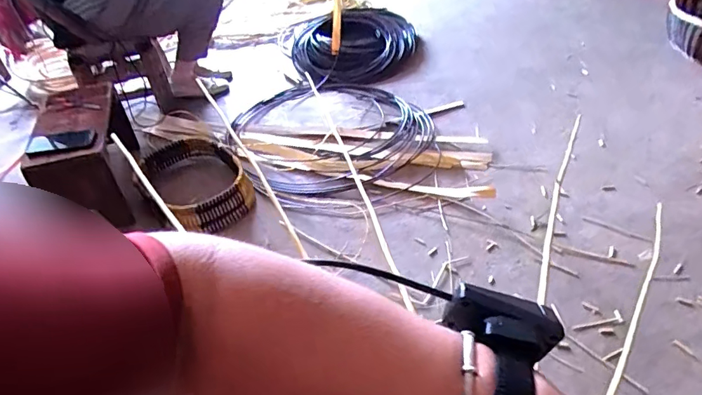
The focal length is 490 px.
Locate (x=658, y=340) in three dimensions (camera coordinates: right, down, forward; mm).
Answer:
(654, 304, 1041)

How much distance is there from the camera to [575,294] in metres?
1.138

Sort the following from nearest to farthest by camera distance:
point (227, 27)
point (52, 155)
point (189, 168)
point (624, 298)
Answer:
1. point (624, 298)
2. point (52, 155)
3. point (189, 168)
4. point (227, 27)

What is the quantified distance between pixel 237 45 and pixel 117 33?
68.0 centimetres

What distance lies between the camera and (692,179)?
4.723ft

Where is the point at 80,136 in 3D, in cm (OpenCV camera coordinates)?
(-81.1, -18.2, 147.1)

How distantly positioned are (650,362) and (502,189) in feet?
1.983

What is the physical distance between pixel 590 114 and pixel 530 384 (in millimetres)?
1709

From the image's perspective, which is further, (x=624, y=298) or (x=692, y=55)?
(x=692, y=55)

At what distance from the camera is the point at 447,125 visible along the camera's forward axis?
1.822 metres

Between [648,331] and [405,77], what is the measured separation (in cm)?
128.4

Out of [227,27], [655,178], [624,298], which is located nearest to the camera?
[624,298]

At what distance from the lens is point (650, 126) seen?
169.5 cm

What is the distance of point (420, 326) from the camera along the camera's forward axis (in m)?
0.273

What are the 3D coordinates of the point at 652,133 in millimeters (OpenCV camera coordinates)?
(1024, -219, 1661)

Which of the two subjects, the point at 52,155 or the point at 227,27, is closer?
the point at 52,155

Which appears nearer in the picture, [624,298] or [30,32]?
[624,298]

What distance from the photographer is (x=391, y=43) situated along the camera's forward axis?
2.088 metres

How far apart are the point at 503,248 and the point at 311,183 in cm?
60.0

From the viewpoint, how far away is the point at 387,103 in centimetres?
185.6

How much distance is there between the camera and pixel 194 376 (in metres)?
0.281

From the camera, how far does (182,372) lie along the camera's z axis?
0.926 ft

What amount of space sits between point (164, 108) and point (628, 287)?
165.7 cm
